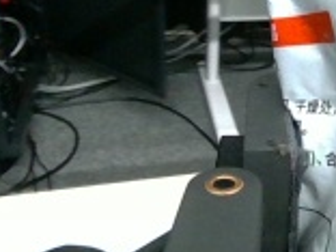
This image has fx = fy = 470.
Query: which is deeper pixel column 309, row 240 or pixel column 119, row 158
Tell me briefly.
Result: Pixel column 119, row 158 is further.
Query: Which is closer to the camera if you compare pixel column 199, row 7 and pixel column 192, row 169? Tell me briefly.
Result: Pixel column 192, row 169, by the look of it.
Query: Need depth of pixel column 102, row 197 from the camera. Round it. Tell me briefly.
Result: Roughly 0.4 meters from the viewpoint.
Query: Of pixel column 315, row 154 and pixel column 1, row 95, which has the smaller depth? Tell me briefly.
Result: Pixel column 315, row 154 is closest.
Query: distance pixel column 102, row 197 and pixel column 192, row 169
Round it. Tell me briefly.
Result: Looks like 1.0 meters.
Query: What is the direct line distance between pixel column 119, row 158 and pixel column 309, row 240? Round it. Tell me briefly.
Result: Estimated: 1.4 meters.
